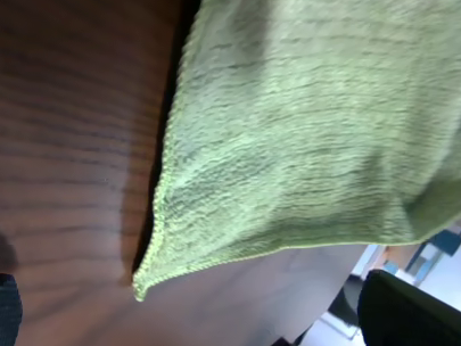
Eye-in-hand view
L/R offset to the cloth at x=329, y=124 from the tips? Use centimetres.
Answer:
right 7.6 centimetres
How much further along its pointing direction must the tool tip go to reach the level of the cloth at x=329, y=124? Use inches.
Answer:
4.2 inches
